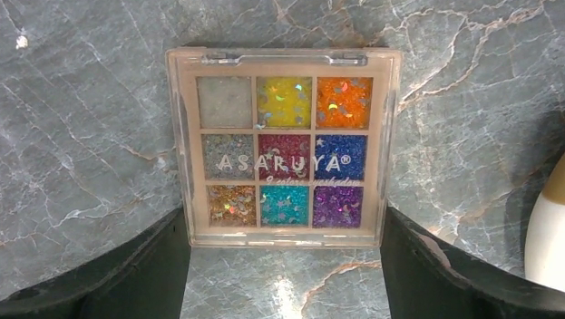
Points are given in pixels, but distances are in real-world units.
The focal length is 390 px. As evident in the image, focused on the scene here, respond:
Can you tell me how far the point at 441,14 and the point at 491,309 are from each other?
9.0 centimetres

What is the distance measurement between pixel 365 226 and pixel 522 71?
2.94 inches

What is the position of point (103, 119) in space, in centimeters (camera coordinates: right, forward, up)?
(-6.2, 13.7, 1.4)

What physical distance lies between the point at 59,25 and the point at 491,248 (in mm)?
176

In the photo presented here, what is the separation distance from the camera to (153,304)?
0.108 meters

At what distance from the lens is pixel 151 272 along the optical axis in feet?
0.351

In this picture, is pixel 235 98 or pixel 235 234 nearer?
pixel 235 98

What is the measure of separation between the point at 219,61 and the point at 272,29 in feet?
0.063

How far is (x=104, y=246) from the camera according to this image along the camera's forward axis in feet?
0.522

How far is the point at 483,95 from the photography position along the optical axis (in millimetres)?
130

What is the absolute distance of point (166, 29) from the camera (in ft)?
0.410

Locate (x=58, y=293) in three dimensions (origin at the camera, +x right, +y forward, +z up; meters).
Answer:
(-0.042, 0.074, -0.025)

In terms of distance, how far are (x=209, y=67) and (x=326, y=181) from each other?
0.056 meters

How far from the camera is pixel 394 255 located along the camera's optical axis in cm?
13.0

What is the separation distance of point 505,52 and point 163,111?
0.375ft

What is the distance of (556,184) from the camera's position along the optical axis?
126 mm

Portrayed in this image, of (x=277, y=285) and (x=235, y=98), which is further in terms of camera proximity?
(x=277, y=285)

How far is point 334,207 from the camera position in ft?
0.471

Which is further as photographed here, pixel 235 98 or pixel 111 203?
pixel 111 203

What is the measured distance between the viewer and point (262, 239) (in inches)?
5.91

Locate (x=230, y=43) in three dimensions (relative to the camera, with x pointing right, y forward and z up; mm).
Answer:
(-16, 126, 37)
